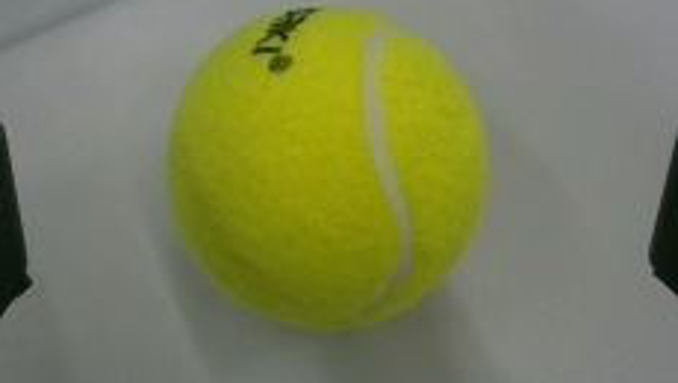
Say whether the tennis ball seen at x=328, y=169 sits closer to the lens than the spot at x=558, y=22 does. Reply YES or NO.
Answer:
YES
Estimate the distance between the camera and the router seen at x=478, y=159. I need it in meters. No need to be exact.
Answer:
no router visible
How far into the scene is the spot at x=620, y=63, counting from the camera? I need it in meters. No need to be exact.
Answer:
0.19
